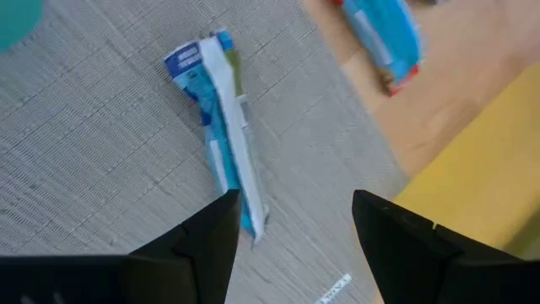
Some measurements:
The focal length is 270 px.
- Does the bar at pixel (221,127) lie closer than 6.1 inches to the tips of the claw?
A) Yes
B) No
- A
